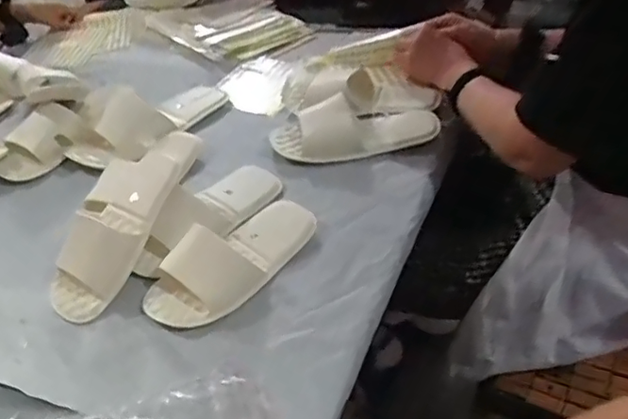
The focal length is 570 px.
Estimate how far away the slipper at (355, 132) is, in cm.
80.0
